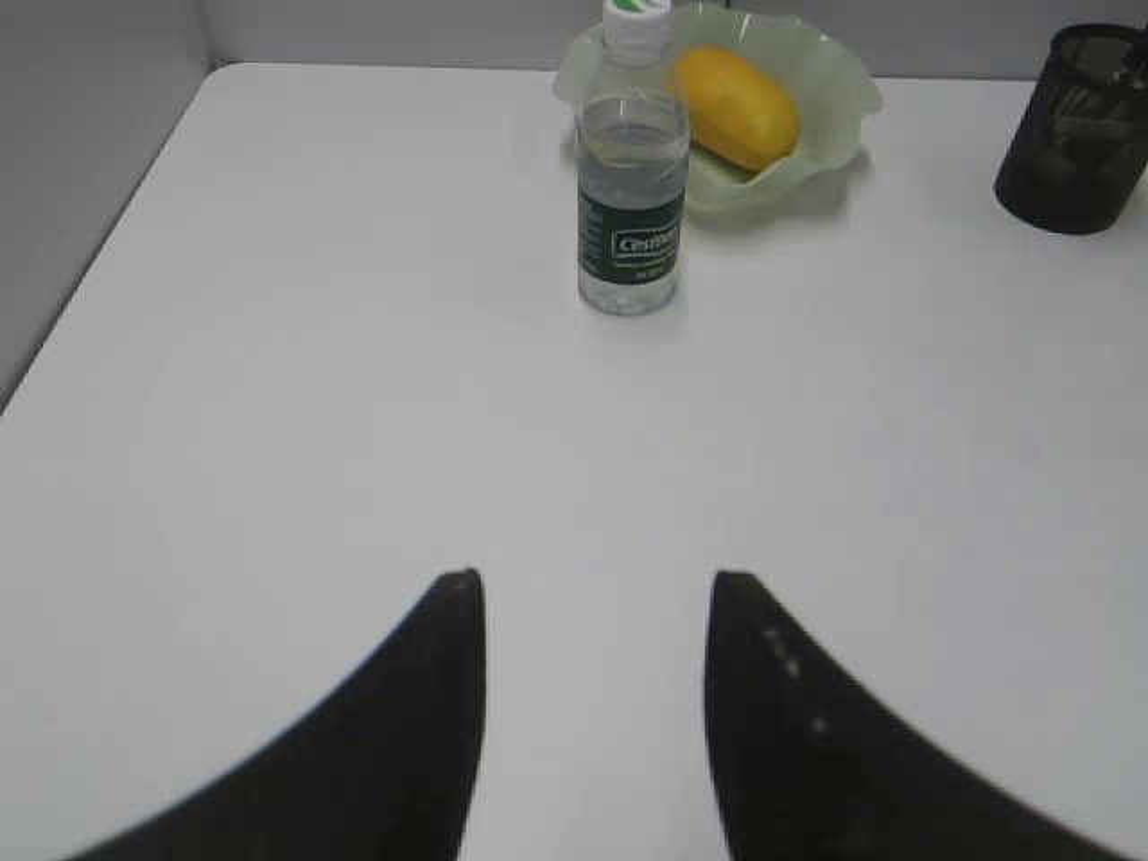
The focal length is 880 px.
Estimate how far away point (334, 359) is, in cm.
48.6
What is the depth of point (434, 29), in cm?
67.3
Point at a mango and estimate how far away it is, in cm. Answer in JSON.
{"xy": [734, 106], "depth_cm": 57.9}
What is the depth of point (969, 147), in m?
0.634
